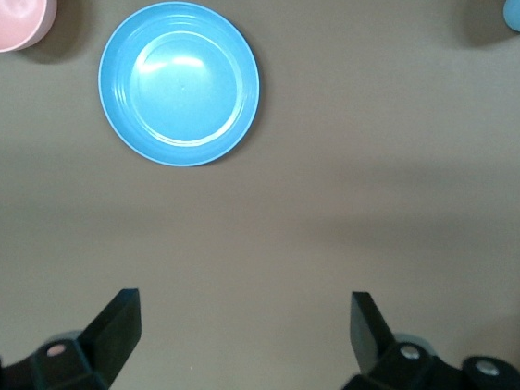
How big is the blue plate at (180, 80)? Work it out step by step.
Actual span ~ 20.0 cm
Edges: (178, 2), (178, 165)
Span in pixels = 165 - 2 = 163 px
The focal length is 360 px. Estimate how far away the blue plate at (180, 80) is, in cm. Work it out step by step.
Distance = focal length * actual span / span in pixels = 360 * 20.0 / 163 = 44.2 cm
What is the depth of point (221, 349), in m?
0.541
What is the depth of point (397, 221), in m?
0.495
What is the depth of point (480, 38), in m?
0.444
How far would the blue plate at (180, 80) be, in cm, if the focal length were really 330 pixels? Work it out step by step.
Distance = focal length * actual span / span in pixels = 330 * 20.0 / 163 = 40.5 cm
